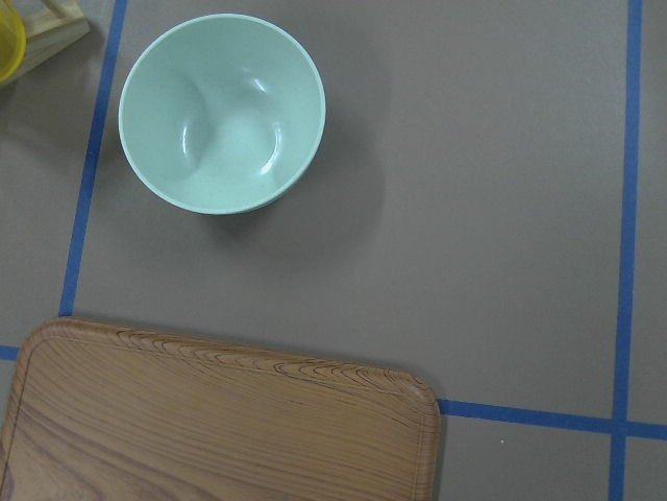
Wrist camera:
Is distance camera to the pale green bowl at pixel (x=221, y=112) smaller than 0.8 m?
Yes.
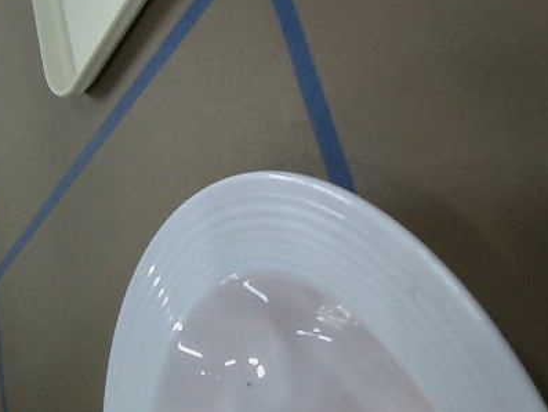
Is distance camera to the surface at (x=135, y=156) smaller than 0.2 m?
No.
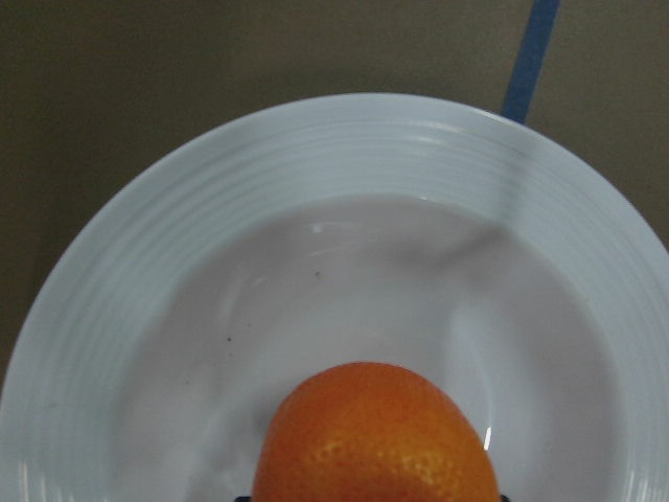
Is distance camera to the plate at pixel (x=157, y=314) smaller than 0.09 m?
No.
